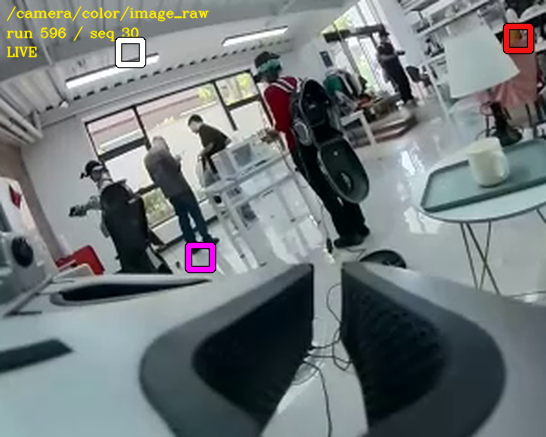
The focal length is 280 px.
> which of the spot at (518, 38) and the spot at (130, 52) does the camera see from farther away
spot at (130, 52)
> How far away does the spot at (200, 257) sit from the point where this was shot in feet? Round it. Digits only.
12
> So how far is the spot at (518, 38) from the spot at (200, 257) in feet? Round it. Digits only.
13
